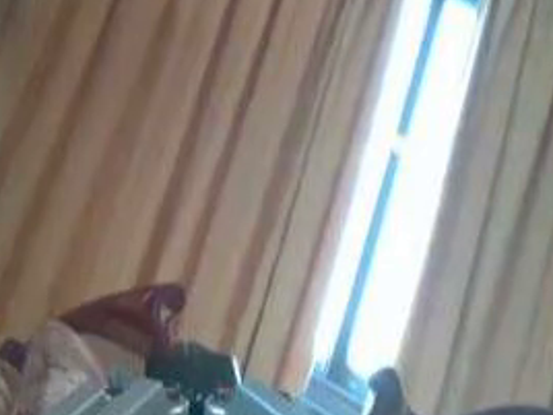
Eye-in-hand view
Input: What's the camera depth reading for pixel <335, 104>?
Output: 2.48 metres
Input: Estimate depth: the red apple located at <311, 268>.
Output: I can't answer that: there isn't a red apple in the photo.
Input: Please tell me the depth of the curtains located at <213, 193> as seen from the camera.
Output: 2.33 metres
